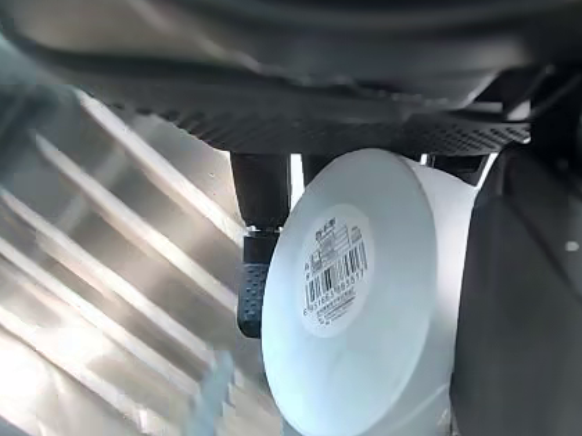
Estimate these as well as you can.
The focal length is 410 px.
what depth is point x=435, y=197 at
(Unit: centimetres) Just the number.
7.4
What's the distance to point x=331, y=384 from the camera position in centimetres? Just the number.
8.2
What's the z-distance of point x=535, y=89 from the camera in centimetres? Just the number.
5.5
